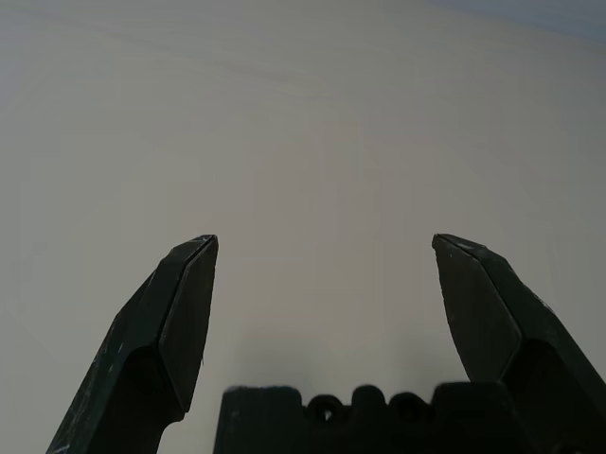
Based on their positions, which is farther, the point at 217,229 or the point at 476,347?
the point at 217,229

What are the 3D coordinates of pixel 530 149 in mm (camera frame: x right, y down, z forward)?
(241, -78, 381)

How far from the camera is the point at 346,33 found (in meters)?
0.568

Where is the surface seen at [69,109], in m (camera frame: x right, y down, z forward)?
(-0.201, -0.103, 0.327)

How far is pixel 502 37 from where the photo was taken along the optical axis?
2.138 ft

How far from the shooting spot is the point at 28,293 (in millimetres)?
199

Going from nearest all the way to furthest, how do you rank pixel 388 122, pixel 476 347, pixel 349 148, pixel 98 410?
1. pixel 98 410
2. pixel 476 347
3. pixel 349 148
4. pixel 388 122

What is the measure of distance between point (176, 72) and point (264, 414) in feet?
1.378

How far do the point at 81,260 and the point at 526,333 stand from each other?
224mm

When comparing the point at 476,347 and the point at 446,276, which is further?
the point at 446,276

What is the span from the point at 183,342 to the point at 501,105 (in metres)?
0.486

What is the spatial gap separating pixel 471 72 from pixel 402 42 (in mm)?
120

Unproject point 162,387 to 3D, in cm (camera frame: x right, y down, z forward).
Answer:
(-3.1, 3.7, 8.4)

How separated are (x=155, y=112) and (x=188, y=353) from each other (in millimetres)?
299

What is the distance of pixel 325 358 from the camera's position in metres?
0.191

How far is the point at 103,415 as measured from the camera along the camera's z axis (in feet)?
0.216

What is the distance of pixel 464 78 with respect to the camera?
19.56 inches

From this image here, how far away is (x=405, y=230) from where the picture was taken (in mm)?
268

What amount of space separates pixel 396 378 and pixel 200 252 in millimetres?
130

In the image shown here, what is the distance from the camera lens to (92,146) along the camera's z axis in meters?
0.293

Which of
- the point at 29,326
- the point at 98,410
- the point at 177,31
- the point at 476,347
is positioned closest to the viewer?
the point at 98,410

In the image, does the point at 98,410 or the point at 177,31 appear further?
the point at 177,31

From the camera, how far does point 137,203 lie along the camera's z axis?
25.4 centimetres
